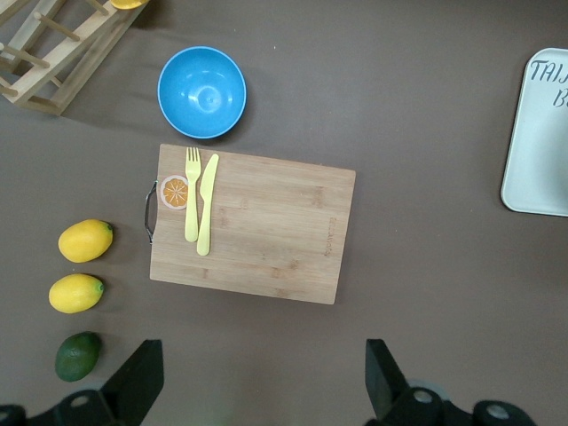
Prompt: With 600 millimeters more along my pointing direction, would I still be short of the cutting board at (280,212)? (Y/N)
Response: N

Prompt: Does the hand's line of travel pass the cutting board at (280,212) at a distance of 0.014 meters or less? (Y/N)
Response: N

